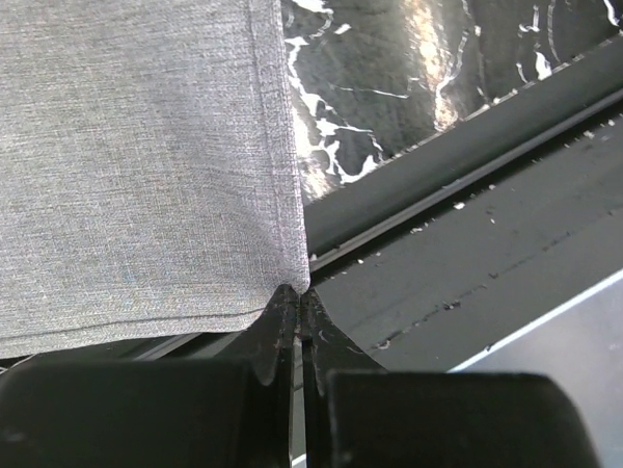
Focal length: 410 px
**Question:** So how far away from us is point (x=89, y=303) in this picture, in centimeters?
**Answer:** 16.0 centimeters

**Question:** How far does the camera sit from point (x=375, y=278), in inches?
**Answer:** 9.0 inches

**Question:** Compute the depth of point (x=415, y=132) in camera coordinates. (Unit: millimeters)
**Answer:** 199 millimeters

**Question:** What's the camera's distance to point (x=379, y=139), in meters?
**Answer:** 0.194 meters

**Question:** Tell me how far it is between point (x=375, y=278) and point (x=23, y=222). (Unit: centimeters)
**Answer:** 16.6 centimeters

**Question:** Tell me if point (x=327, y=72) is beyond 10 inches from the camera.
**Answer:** no

